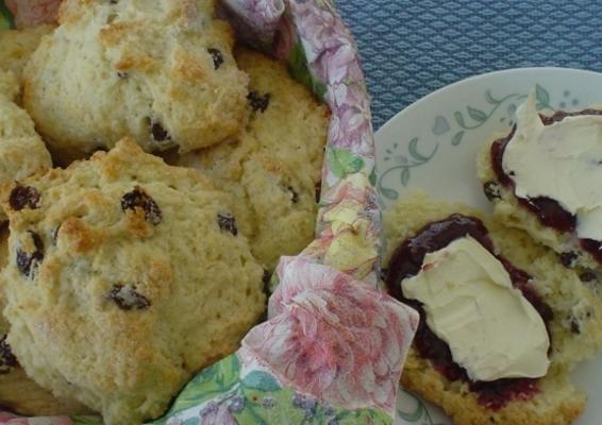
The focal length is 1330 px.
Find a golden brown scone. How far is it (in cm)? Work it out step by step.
Position in the image: (271, 160)
Endpoints: (269, 58), (271, 267)
Apparent size = √((271 - 269)² + (267 - 58)²) = 209 px
Actual size ≈ 5.9 cm
Depth = focal length × actual size / apparent size = 1330 × 5.9 / 209 = 37.5 cm
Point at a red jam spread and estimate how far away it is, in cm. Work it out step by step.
Position in the image: (425, 337)
Endpoints: (425, 226), (504, 405)
Apparent size = √((504 - 425)² + (405 - 226)²) = 196 px
Actual size ≈ 6.5 cm
Depth = focal length × actual size / apparent size = 1330 × 6.5 / 196 = 44.1 cm
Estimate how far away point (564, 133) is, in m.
0.441
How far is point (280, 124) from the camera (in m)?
0.380
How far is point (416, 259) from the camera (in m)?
0.441
